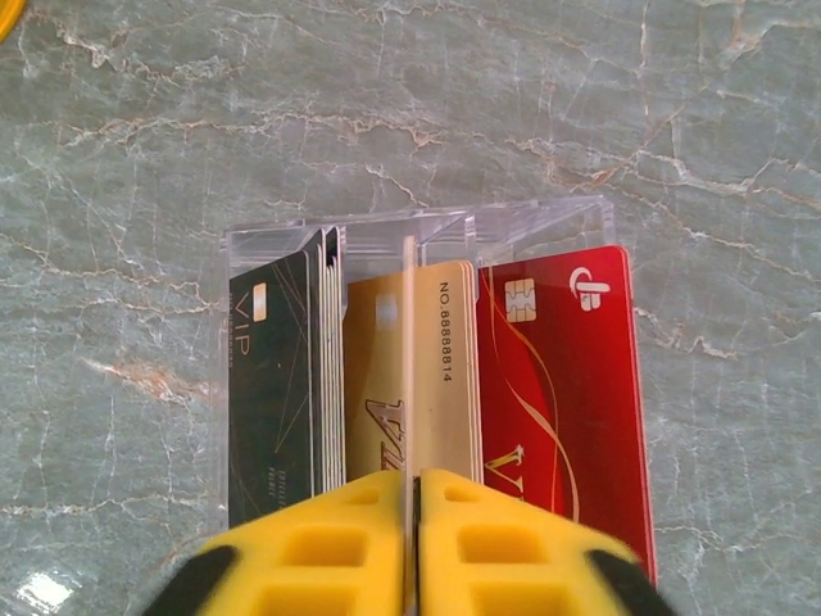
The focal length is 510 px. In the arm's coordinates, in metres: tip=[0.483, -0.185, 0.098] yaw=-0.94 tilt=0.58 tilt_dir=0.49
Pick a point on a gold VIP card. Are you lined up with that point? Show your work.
Gold VIP card: at (445, 411)
Going straight down, the gripper lands at: (399, 459)
Error right in the picture ≈ 0.011 m
Error up in the picture ≈ 0.013 m
Picture right, in the arm's axes = (cos(yaw), sin(yaw)) = (cos(-0.94), sin(-0.94)) = (0.590, -0.808)
Picture up, in the arm's axes = (-sin(yaw), cos(yaw)) = (0.808, 0.590)
Move = error right × picture right + error up × picture up = 0.011 × (0.590, -0.808) + 0.013 × (0.808, 0.590) = (0.017, -0.001) m
New position = tip + move = (0.483, -0.185) + (0.017, -0.001) = (0.500, -0.186) m
Distance to move = √(0.017² + (-0.001)²) = 0.017 m
Lined up (within 0.02 m)? 0.017 < 0.02, so yes
